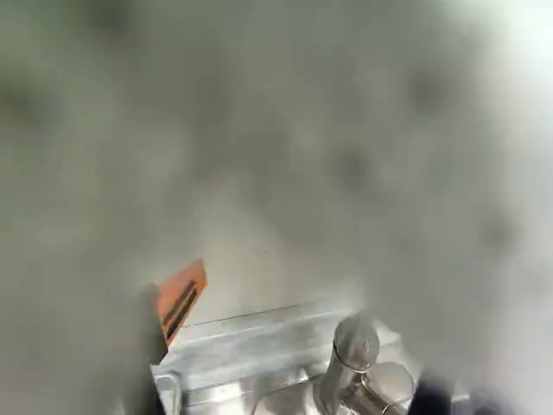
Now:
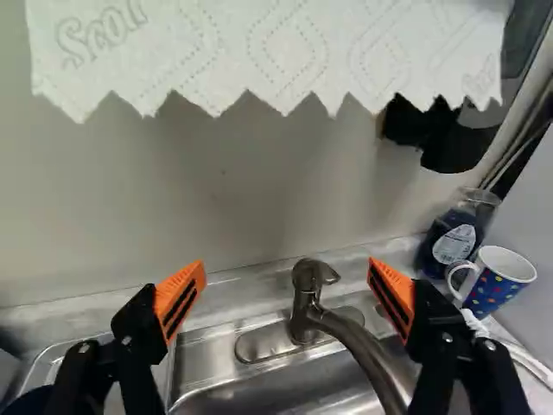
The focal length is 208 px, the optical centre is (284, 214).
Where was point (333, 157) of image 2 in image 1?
[389, 187]
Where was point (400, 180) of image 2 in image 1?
[465, 212]
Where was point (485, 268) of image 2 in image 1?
out of view
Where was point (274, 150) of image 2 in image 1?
[316, 179]
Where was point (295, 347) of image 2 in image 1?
out of view
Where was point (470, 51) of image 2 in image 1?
out of view
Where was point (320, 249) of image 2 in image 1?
[356, 291]
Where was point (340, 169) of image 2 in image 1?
[396, 201]
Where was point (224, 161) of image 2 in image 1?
[250, 192]
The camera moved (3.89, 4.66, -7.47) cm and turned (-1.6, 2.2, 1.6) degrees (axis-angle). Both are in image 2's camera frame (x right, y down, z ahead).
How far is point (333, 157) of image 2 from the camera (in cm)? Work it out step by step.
Match in image 1: (389, 187)
Lens distortion: small
Without the rotation = (389, 187) rotated by (1.6, -2.2, -1.6) degrees = (379, 179)
Disparity in x = 379 - 333 = 46 px
Pixels from centre = 379 - 284 = 95 px
Depth = (focal length · move right - pixels from centre · move ahead) / disparity = (208 · 3.89 - 95 · (-7.47)) / 46 = (809.12 - (-709.65)) / 46 = 1518.77 / 46 = 33.0 cm
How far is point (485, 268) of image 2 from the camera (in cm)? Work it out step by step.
Match in image 1: out of view, so can't triangulate
Depth ≈ 36.6 cm
